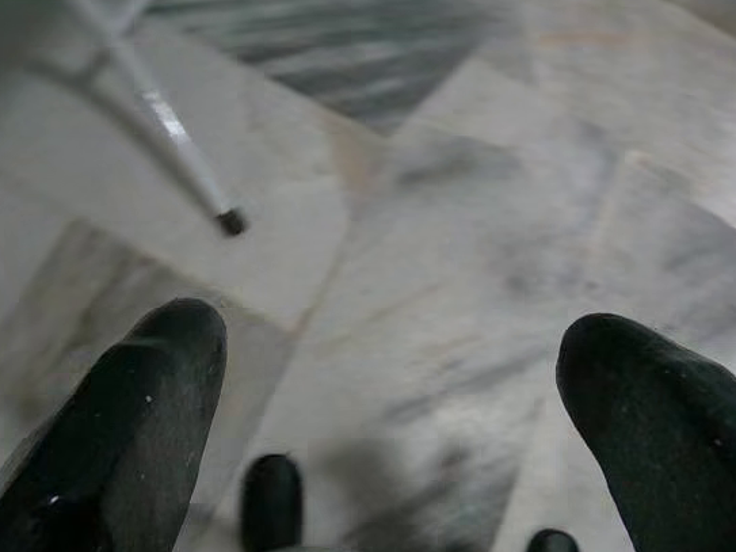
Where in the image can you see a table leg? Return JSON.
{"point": [155, 103]}
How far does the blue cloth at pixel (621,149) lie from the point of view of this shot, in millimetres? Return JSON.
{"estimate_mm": null}
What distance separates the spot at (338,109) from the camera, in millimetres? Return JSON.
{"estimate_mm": 789}
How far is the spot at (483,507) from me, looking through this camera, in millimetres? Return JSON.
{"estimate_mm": 655}
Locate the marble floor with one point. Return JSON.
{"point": [487, 232]}
